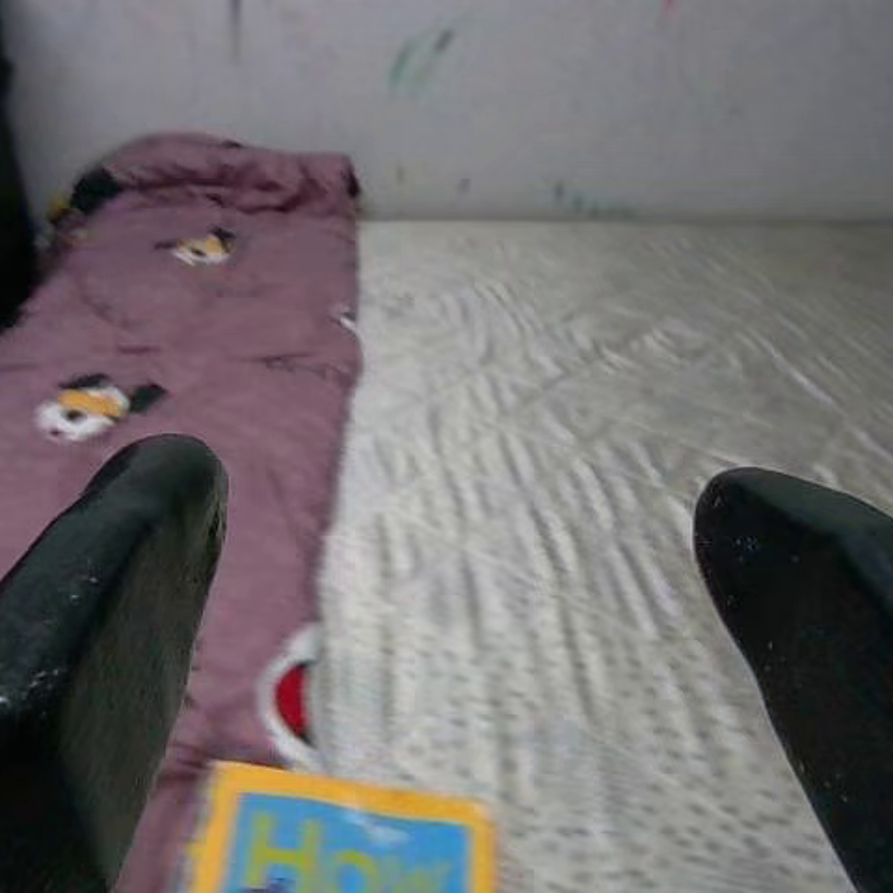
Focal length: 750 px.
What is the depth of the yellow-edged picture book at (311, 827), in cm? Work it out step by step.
True span ≈ 16.4 cm
Opposite edges: (199, 827), (490, 827)
Apparent span = 490 − 199 = 291 px
Distance = focal length × true span ÷ apparent span = 750 × 16.4 ÷ 291 = 42.3 cm
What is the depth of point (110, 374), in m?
0.85
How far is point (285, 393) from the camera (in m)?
0.81
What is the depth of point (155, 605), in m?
0.08
